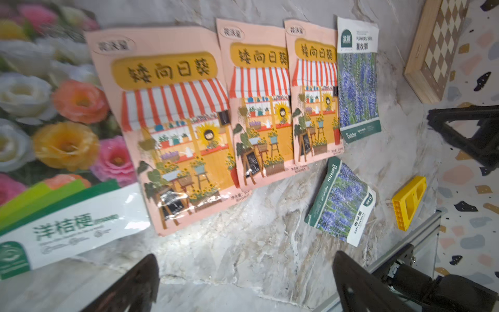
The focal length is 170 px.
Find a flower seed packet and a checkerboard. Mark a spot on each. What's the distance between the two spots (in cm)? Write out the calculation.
Flower seed packet: at (345, 200), depth ≈ 31.0 cm
Checkerboard: at (444, 38), depth ≈ 35.8 cm
Gap across the image ≈ 37.8 cm
Depth gap = 35.8 - 31.0 = 4.8 cm
Straight-line distance = √(gap across the image² + depth gap²) = √(37.8² + 4.8²) = 38.1 cm
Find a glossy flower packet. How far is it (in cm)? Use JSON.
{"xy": [252, 44], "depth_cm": 19.5}
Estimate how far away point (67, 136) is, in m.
0.13
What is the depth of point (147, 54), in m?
0.15
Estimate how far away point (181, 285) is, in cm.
19.2
